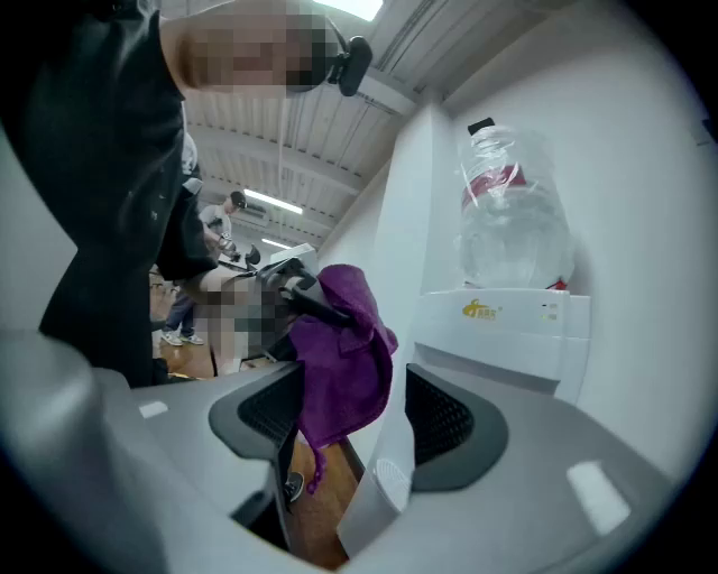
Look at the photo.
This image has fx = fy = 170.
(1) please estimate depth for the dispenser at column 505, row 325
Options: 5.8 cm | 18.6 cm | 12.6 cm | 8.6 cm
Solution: 18.6 cm
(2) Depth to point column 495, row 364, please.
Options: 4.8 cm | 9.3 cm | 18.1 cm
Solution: 18.1 cm
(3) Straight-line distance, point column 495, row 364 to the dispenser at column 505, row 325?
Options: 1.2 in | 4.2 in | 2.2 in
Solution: 2.2 in
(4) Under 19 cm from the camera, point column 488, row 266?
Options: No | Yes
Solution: No
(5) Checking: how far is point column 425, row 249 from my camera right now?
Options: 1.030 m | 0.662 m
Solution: 0.662 m
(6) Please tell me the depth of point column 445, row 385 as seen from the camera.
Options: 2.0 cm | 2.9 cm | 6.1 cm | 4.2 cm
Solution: 6.1 cm
